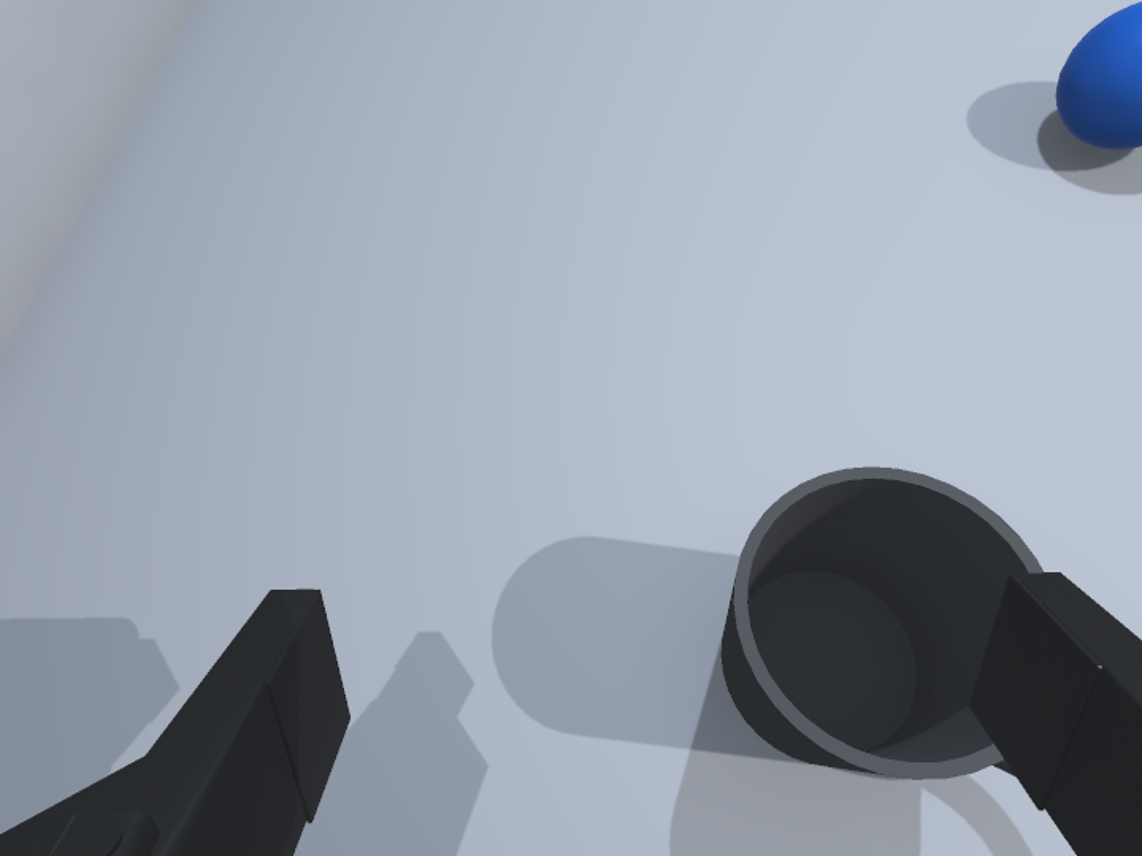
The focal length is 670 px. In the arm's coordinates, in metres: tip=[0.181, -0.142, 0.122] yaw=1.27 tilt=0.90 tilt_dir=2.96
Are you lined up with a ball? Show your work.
Ball: pixel (1106, 83)
Spot straight below the gripper: (683, 709)
Offset right in the image ≈ 0.189 m
Offset up in the image ≈ 0.227 m
Image right, in the arm's axes = (cos(yaw), sin(yaw)) = (cos(1.27), sin(1.27)) = (0.296, 0.955)
Image up, in the arm's axes = (-sin(yaw), cos(yaw)) = (-0.955, 0.296)
Move = offset right · image right + offset up · image up = 0.189 · (0.296, 0.955) + 0.227 · (-0.955, 0.296) = (-0.161, 0.248) m
Target = tip + move = (0.181, -0.142) + (-0.161, 0.248) = (0.020, 0.106) m
Length of the move = √((-0.161)² + 0.248²) = 0.296 m
Lined up (within 0.02 m)? 0.296 ≥ 0.02, so no
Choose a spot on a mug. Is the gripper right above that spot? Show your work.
Mug: pixel (869, 623)
Spot straight below the gripper: (683, 709)
Offset right in the image ≈ 0.066 m
Offset up in the image ≈ 0.026 m
Image right, in the arm's axes = (cos(yaw), sin(yaw)) = (cos(1.27), sin(1.27)) = (0.296, 0.955)
Image up, in the arm's axes = (-sin(yaw), cos(yaw)) = (-0.955, 0.296)
Move = offset right · image right + offset up · image up = 0.066 · (0.296, 0.955) + 0.026 · (-0.955, 0.296) = (-0.005, 0.071) m
Target = tip + move = (0.181, -0.142) + (-0.005, 0.071) = (0.176, -0.071) m
Length of the move = √((-0.005)² + 0.071²) = 0.071 m
Lined up (within 0.02 m)? 0.071 ≥ 0.02, so no
